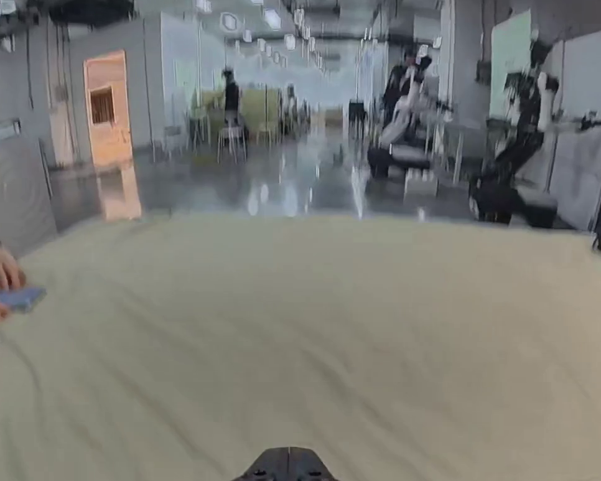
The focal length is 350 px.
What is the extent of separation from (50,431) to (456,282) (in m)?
0.628

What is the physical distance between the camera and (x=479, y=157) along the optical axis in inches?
163.22

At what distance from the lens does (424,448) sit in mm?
263

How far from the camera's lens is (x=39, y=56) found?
4987 mm

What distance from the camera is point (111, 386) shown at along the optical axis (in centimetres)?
32.8

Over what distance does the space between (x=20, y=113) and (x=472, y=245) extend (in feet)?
25.430

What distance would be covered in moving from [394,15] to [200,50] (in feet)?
12.174

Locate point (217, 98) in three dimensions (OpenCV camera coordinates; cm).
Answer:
(-150.2, -267.5, 618.0)

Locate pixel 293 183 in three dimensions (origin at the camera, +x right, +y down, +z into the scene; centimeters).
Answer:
(-6.8, -61.7, 376.6)

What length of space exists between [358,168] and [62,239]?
402.4 centimetres

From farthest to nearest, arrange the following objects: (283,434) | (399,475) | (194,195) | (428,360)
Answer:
(194,195), (428,360), (283,434), (399,475)

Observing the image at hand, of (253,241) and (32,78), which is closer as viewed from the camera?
(253,241)

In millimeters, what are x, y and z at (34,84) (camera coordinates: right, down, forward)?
(-4944, -3239, 5126)

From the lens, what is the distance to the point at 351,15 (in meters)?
6.004

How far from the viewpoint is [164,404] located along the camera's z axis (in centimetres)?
30.9

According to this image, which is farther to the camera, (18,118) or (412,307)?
(18,118)

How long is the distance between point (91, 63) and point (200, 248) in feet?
23.924

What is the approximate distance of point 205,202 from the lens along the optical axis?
3.111 m

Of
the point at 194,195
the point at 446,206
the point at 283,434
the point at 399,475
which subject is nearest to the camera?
the point at 399,475

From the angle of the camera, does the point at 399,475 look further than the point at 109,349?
No

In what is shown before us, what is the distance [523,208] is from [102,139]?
6.987 m

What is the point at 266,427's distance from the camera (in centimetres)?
28.9

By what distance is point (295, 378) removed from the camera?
13.94 inches
